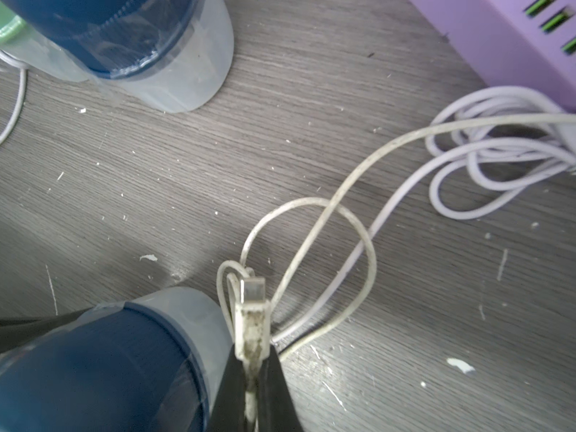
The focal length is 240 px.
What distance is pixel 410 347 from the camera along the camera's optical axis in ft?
0.49

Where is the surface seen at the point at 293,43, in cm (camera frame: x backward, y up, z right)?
(-16.5, 10.8, 0.3)

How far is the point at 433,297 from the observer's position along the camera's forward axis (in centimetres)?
14.9

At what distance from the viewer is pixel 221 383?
0.07 metres

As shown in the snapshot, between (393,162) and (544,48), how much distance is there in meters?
0.07

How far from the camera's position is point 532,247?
0.471 ft

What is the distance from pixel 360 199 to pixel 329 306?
0.215 ft

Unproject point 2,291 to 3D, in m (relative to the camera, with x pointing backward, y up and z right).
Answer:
(-0.201, -0.068, -0.276)

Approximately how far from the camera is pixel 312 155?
6.36 inches

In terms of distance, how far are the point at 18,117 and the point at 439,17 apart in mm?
345

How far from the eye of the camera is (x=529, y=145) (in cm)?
13.0

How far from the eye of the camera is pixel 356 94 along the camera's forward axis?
15.8 centimetres

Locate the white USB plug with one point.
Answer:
(252, 299)

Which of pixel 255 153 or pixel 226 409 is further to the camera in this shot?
pixel 255 153

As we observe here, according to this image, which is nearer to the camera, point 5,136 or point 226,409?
point 226,409

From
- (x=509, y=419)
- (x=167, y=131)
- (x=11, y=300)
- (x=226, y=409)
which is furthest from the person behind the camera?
(x=11, y=300)

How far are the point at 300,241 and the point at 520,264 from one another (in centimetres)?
11.5

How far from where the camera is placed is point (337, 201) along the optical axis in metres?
0.16
